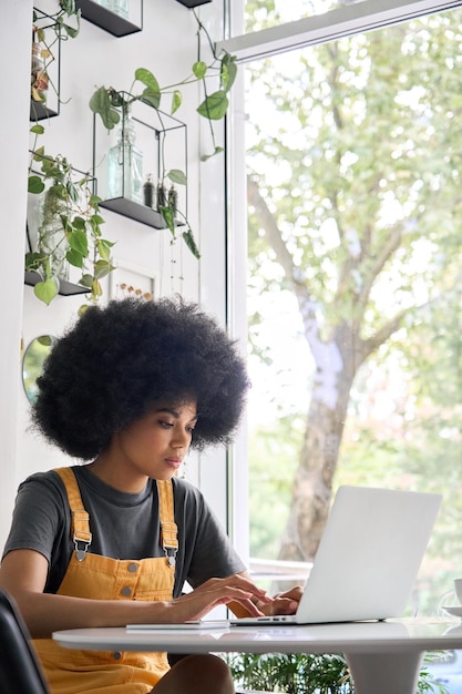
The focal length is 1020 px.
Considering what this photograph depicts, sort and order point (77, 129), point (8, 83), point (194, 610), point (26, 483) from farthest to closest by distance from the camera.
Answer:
1. point (77, 129)
2. point (8, 83)
3. point (26, 483)
4. point (194, 610)

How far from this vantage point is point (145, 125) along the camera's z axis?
3707 mm

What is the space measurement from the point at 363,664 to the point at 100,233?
1808mm

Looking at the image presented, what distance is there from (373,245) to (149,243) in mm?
871

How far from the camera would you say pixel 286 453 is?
13.1 feet

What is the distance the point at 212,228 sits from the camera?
4.09 metres

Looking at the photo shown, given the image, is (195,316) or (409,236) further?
(409,236)

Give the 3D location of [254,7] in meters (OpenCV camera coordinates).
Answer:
(0.10, -1.42, 4.25)

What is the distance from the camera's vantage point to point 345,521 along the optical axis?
1559 millimetres

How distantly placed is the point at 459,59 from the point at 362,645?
300cm

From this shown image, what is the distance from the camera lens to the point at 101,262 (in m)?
3.17

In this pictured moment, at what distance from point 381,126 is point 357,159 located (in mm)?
152

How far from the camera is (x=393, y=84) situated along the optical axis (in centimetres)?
390

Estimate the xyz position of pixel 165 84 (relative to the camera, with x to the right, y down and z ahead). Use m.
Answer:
(-0.25, -1.01, 3.93)

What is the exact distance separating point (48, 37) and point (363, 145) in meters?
1.32

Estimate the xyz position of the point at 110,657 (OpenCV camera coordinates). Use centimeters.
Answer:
(-24, 63, 205)

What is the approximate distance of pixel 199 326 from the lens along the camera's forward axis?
2.51 meters

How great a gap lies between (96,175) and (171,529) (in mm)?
1528

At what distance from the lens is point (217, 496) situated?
3.96 meters

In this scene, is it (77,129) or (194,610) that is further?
(77,129)

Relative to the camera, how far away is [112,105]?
3.46 metres

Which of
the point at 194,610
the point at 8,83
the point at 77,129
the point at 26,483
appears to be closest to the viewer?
the point at 194,610

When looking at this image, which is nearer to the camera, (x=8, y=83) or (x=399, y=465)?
(x=8, y=83)
